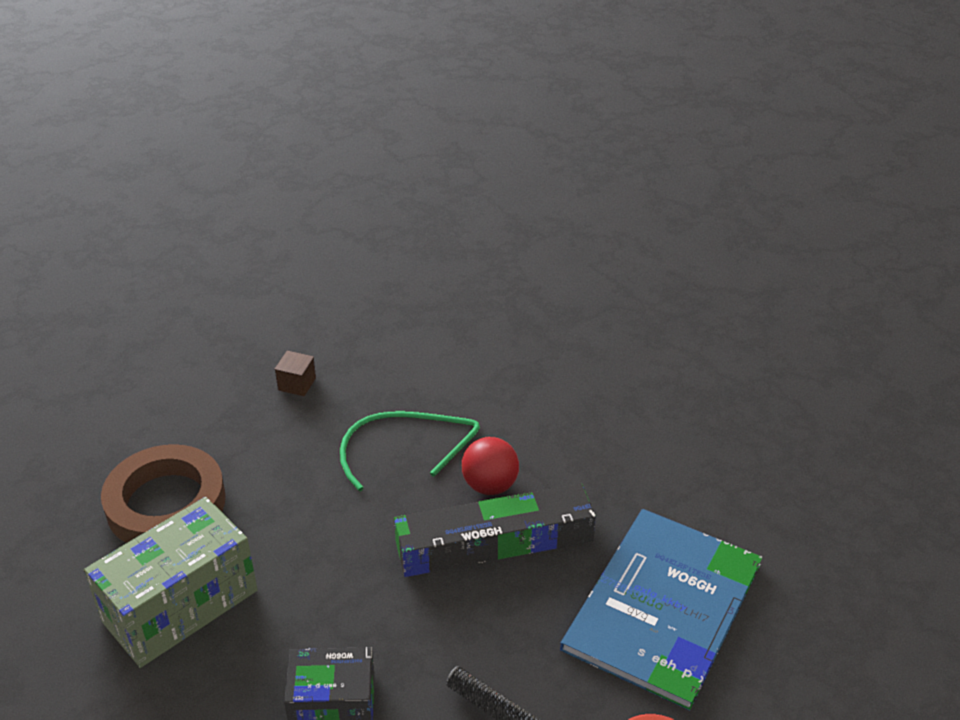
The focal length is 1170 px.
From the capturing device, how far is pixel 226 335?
1.348m

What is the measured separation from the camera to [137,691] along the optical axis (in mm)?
993

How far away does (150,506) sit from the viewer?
1150 millimetres

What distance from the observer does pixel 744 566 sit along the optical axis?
3.544ft

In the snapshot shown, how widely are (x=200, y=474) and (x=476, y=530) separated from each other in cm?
28.4

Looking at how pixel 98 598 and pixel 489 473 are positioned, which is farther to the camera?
pixel 489 473

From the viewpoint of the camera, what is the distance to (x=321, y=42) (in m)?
1.908

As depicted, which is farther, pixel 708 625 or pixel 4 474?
pixel 4 474

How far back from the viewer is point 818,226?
1.516m

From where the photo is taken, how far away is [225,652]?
3.356 feet

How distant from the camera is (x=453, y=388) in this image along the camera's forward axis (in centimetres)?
128.1

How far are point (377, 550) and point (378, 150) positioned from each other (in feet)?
2.383

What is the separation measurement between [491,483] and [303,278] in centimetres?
43.5

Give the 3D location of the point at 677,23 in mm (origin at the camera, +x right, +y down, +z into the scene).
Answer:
(331, -565, 1964)

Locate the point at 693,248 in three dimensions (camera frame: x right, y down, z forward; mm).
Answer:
(270, -141, 1479)

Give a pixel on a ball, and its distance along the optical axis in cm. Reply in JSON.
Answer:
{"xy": [490, 466], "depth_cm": 112.5}

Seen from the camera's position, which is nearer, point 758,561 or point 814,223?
point 758,561

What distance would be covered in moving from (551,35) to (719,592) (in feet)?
3.775
